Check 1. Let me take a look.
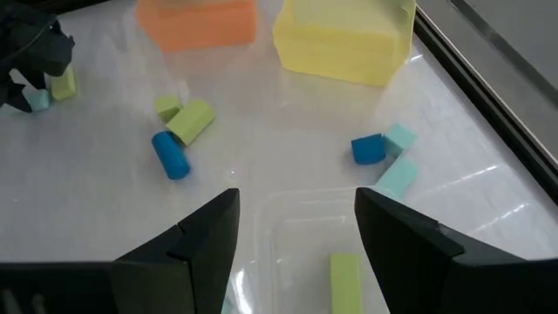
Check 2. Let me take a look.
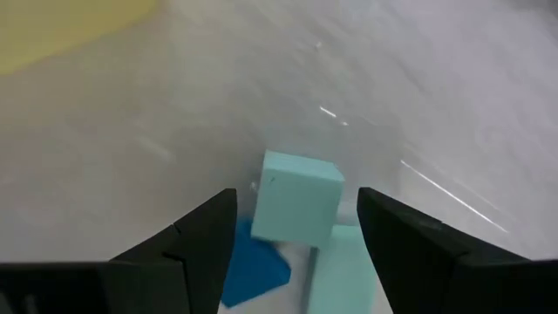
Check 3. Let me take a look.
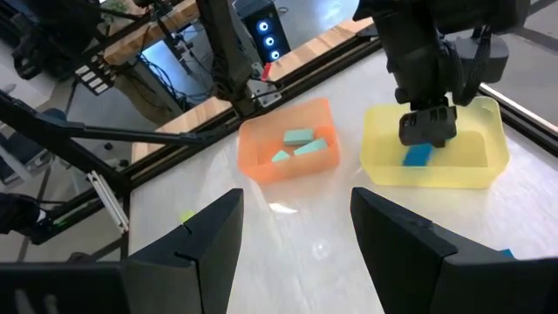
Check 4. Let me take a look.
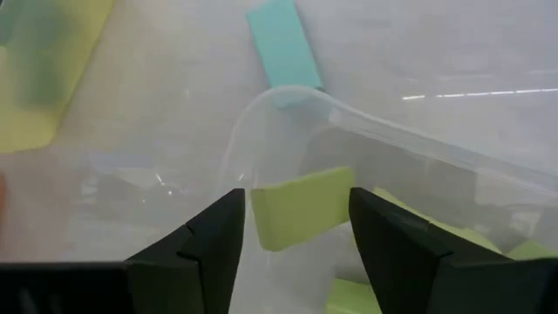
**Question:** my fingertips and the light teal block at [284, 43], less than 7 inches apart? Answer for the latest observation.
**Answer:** yes

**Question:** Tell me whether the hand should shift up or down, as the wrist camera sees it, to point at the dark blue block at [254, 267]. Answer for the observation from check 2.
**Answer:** down

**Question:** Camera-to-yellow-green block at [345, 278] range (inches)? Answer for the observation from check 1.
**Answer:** 11.2 inches

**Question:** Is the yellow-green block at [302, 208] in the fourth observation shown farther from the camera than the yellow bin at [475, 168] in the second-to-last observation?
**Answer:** no

